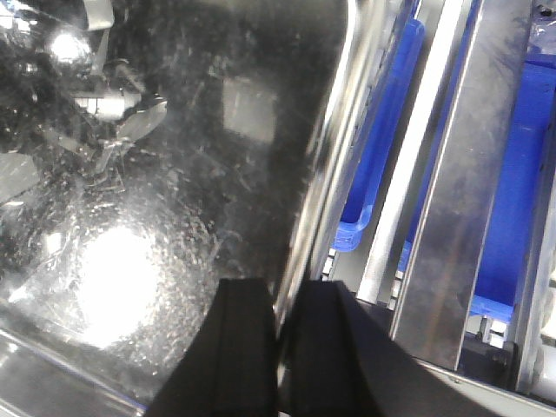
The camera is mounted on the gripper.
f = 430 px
How far away from the viewer does the point at x=66, y=254 sit? Answer: 6.7 in
Is it the case that the point at x=319, y=194 lies farther from the camera than the point at x=463, y=253? Answer: No
Measured from the camera, is the point at x=538, y=397 farther than the point at x=51, y=221? Answer: Yes
Give me the depth of the tray floor near x=173, y=173. Answer: 6.0 in
